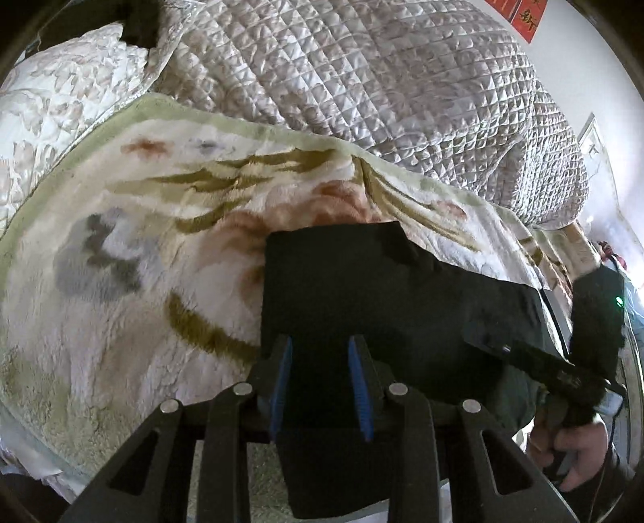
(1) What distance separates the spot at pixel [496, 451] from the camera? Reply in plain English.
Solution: About 4 cm.
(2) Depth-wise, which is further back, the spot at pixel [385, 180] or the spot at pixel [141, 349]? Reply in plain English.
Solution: The spot at pixel [385, 180] is the more distant one.
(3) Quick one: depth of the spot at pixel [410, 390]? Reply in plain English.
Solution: Approximately 7 cm.
